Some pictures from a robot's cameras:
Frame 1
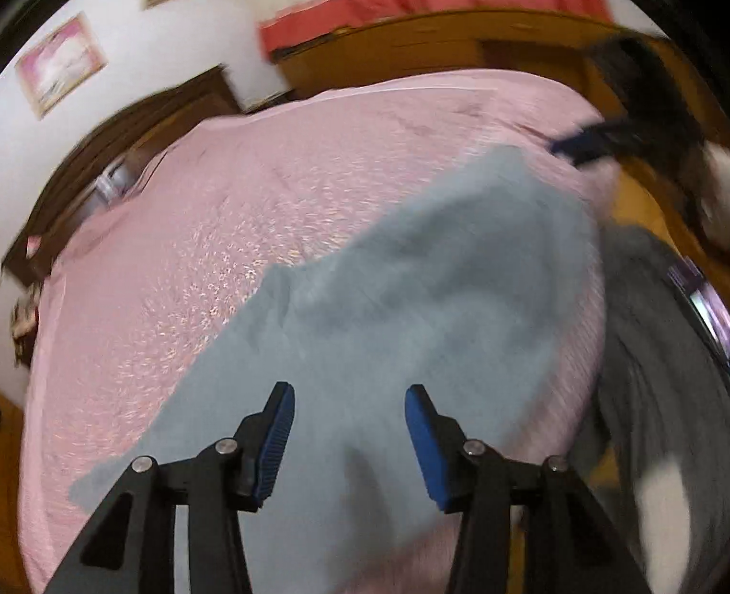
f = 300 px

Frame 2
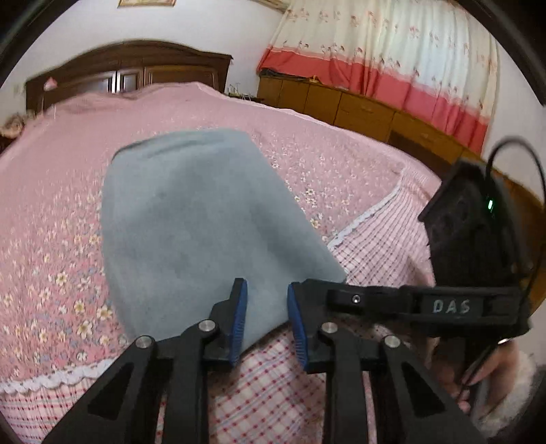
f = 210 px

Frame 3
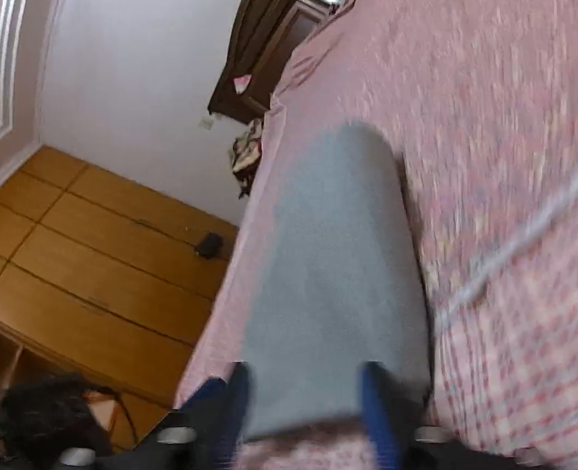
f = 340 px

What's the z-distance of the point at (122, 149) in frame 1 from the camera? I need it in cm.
142.4 cm
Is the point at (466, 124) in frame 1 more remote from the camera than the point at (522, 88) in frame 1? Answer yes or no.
no
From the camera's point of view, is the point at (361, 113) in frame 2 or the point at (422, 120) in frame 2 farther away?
the point at (361, 113) in frame 2
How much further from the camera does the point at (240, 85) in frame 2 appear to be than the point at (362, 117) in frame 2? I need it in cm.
57.1 cm
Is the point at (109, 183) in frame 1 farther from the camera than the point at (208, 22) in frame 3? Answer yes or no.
no
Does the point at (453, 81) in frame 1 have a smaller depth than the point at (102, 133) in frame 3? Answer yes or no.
yes
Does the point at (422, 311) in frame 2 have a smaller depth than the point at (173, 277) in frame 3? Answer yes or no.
yes
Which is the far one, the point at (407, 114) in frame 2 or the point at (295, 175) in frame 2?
the point at (407, 114) in frame 2
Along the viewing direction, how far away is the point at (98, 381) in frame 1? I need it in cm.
30.9 cm
